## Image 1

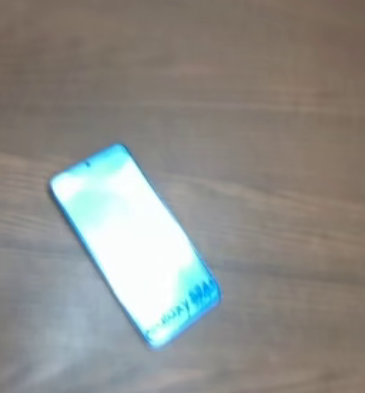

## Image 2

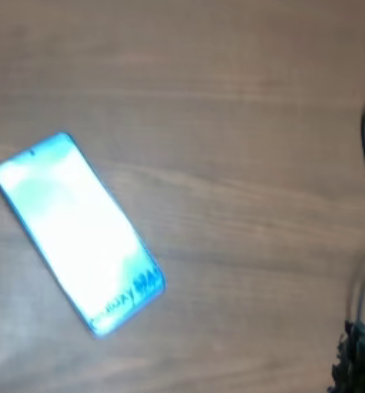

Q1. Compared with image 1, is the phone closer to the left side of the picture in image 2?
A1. Yes.

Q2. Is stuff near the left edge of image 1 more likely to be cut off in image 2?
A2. Yes.

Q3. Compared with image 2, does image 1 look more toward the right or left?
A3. Left.

